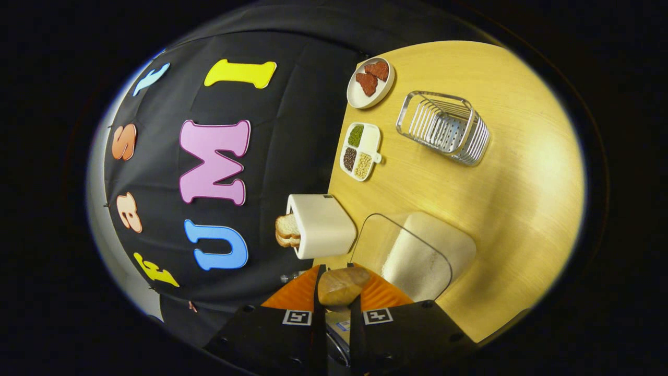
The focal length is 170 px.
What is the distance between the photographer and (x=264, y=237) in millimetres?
685

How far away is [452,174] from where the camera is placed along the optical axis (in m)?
0.229

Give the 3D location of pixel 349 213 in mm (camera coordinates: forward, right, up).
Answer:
(508, 43, -74)

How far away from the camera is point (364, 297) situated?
0.080 m

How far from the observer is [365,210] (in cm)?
44.0

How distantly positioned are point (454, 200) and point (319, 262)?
652 millimetres

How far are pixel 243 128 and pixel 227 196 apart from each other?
0.306 meters

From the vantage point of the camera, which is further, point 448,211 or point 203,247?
point 203,247

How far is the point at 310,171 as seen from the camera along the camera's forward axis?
67.6cm

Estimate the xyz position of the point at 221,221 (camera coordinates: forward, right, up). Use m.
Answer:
(0.583, -0.487, -0.141)

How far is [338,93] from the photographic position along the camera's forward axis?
618 millimetres

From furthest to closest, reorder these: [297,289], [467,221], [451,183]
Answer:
[451,183], [467,221], [297,289]

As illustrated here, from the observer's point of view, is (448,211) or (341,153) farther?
(341,153)

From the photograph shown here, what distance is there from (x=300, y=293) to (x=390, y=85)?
1.566ft

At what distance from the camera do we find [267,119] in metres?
0.544

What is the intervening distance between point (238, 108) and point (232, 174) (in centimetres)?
29.4

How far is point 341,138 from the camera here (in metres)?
0.578

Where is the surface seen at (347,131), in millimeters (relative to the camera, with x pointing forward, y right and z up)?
(500, 39, 217)

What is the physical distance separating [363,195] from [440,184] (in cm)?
22.8

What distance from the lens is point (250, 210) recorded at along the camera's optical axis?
0.625m

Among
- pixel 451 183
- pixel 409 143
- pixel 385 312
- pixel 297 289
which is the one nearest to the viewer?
pixel 385 312

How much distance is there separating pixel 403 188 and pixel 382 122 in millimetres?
200

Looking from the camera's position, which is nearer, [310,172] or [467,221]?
[467,221]
